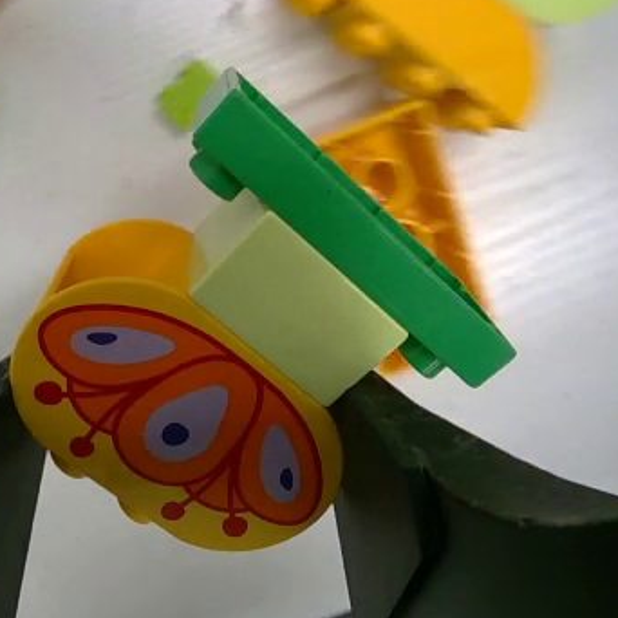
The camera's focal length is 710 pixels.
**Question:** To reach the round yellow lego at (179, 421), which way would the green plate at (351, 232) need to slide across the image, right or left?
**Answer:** Left.

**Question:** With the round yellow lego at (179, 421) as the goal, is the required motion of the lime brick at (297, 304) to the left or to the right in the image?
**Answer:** Left.

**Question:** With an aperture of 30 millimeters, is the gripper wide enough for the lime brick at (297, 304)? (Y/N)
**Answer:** Y.

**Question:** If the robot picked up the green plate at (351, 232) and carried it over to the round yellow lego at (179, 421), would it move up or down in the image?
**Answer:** Down.

